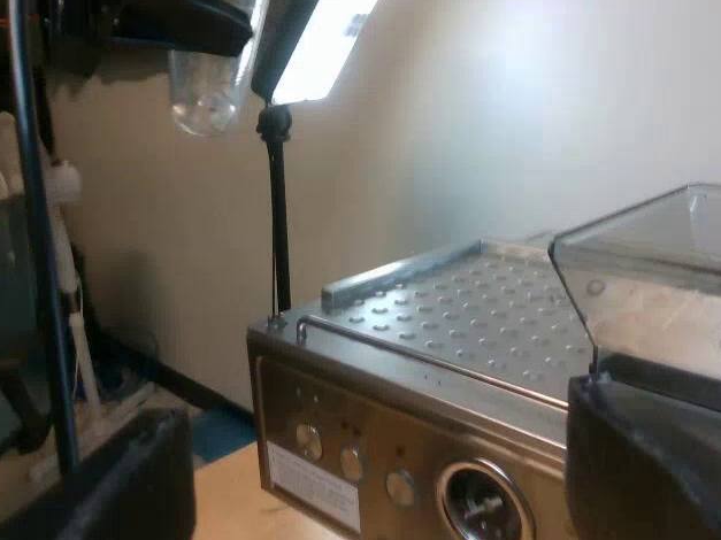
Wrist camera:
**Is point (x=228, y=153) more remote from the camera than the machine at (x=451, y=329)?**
yep

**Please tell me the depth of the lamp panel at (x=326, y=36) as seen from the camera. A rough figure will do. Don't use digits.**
one hundred eight centimetres

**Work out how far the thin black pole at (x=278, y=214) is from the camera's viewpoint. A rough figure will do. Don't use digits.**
one hundred twenty-one centimetres

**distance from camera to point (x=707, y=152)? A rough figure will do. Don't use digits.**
one hundred four centimetres

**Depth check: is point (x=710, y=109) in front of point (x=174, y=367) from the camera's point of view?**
yep

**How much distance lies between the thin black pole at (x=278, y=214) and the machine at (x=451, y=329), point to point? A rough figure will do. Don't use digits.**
eighty-nine centimetres

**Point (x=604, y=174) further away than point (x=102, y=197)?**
nope

